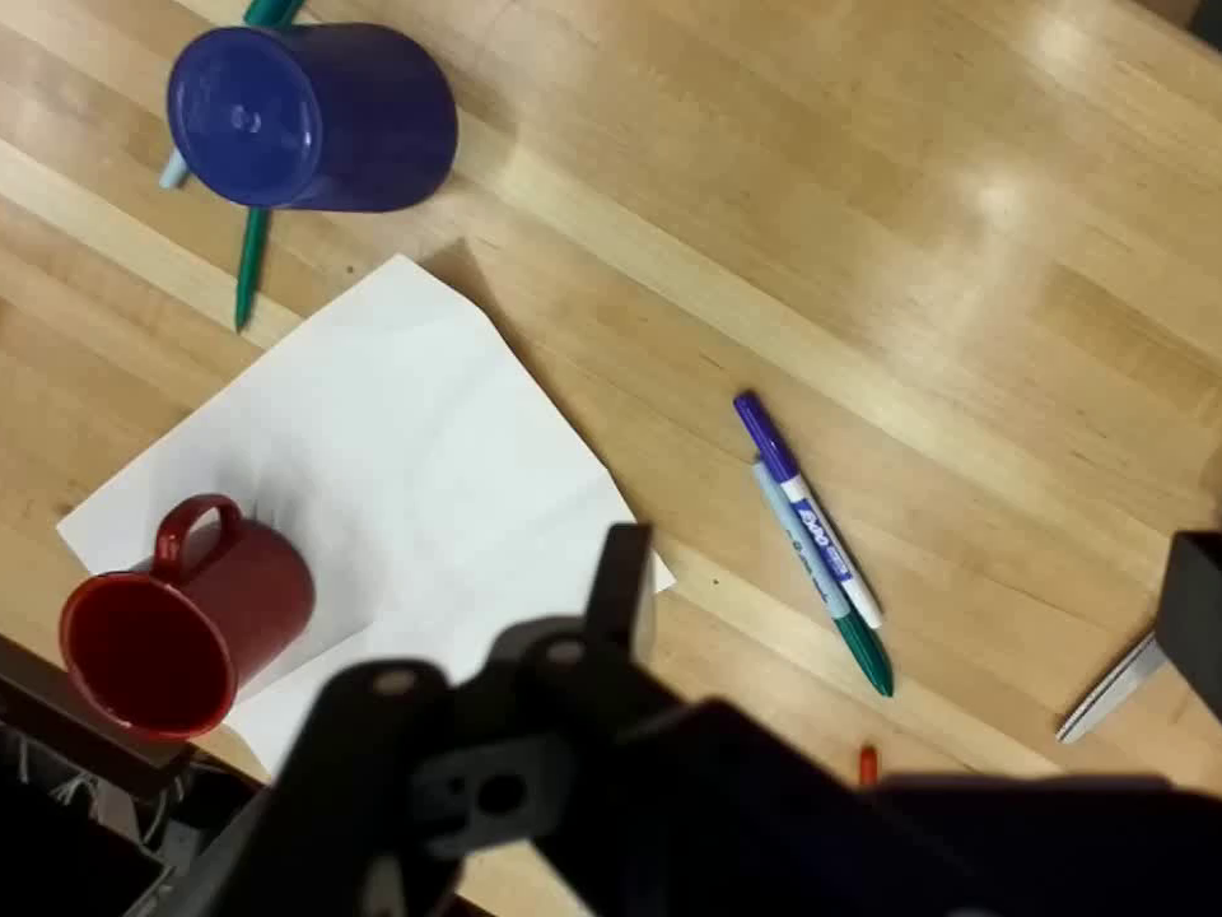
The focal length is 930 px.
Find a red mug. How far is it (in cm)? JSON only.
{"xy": [255, 586], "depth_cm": 47.1}
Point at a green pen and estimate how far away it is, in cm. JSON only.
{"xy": [248, 270], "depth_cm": 45.2}
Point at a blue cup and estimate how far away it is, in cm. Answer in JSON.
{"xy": [371, 120], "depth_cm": 36.1}
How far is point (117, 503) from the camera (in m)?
0.515
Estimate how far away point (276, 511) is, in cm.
50.2
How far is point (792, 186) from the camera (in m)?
0.411
